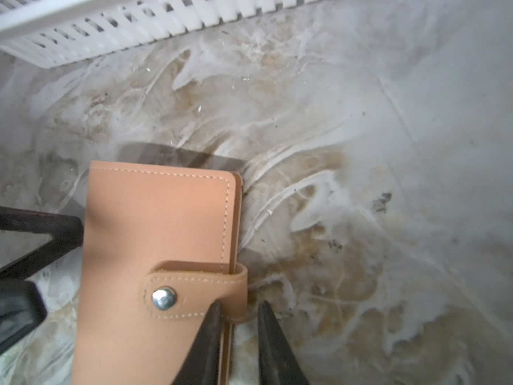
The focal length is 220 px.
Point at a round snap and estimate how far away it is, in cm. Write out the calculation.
Position in the image: (163, 297)
Edges: (154, 306), (174, 291)
Size in the image = √((174 − 154)² + (306 − 291)²) = 25 px
Real size ≈ 1.1 cm
Depth = focal length × real size / size in the image = 220 × 1.1 / 25 = 9.7 cm
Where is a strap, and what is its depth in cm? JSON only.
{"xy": [194, 283], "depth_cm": 9.3}
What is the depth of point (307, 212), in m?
0.10
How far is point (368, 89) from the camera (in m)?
0.09
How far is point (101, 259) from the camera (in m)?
0.10
